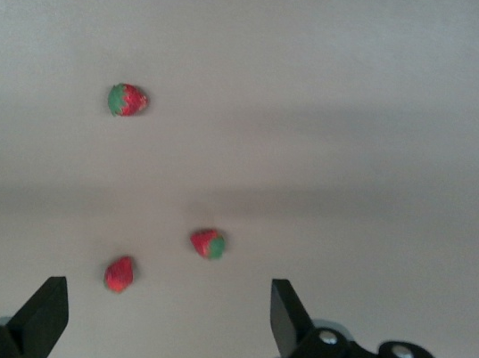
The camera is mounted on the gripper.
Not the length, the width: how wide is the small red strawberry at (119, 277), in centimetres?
Roughly 3.0 cm.

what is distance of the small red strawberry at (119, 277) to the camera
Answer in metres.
Roughly 0.369 m.

